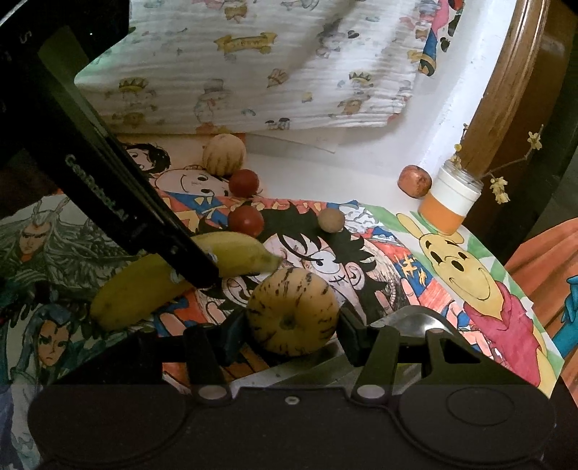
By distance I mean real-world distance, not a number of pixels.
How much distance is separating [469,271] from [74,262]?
467 millimetres

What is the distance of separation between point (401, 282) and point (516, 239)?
0.523 meters

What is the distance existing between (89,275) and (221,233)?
103 millimetres

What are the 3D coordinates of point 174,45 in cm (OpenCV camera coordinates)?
(-13.6, -23.8, 22.4)

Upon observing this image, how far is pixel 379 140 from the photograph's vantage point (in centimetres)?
46.1

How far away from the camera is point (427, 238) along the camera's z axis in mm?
375

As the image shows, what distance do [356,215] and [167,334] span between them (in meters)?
0.270

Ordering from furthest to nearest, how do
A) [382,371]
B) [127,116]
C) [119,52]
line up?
[127,116]
[119,52]
[382,371]

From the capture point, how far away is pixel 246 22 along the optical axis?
23.3 centimetres

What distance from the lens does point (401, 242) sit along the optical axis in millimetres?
303

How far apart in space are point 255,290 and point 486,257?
435 millimetres

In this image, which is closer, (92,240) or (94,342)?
(94,342)

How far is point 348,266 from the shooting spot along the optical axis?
25.9 cm

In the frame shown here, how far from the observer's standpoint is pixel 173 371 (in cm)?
12.6

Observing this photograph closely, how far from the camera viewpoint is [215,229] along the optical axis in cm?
23.6

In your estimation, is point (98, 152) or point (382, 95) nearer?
point (98, 152)

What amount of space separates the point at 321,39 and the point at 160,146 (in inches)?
10.47

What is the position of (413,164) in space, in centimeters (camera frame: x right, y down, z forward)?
(26.7, -18.7, 52.7)

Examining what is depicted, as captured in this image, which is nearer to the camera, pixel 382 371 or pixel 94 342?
pixel 382 371

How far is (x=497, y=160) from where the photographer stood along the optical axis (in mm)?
392

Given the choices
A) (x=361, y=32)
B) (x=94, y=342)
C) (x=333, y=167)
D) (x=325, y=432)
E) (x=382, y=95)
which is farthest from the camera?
(x=333, y=167)

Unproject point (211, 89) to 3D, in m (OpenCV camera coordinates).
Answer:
(-0.100, -0.201, 0.285)

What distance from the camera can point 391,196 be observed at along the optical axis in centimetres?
45.4
